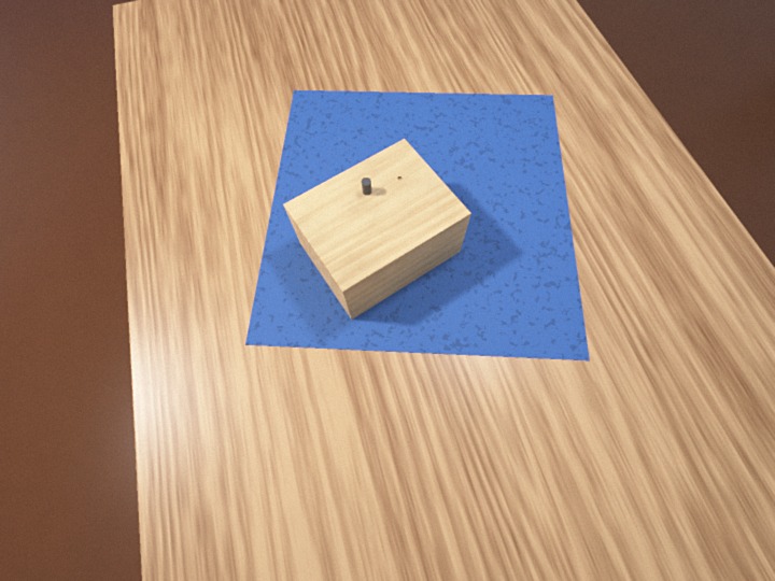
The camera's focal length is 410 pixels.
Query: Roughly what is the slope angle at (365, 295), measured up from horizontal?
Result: 90°.
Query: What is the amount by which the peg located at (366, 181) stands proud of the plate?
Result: 0.6 inches.
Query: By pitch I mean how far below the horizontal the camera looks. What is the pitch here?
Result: 67°.
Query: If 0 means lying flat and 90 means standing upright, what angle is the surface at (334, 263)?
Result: 0°.
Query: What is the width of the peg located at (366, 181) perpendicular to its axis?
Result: 0.4 inches.
